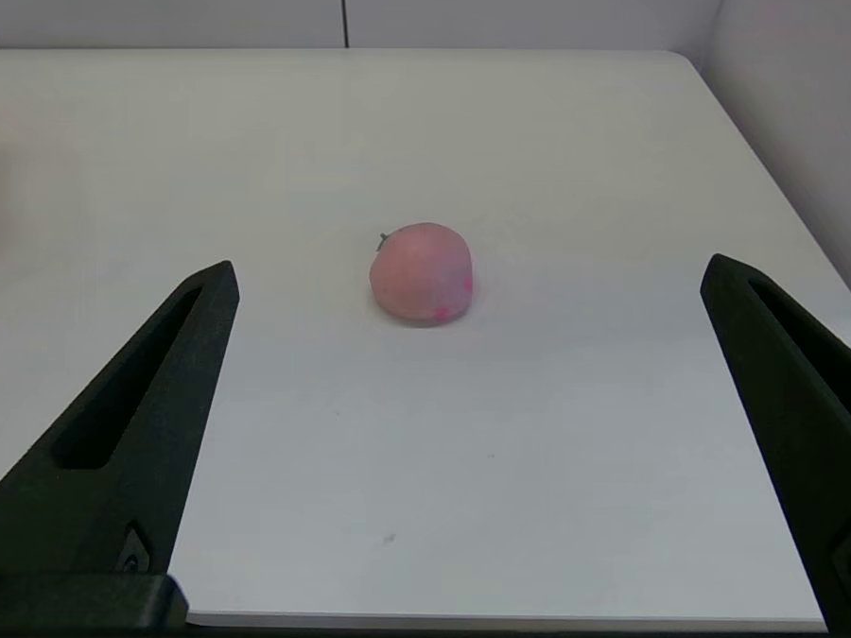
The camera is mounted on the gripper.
> How wide is the peach, so I know how far to open the claw?
2.4 in
> From this vantage point, how far off is the peach?
13.4 in
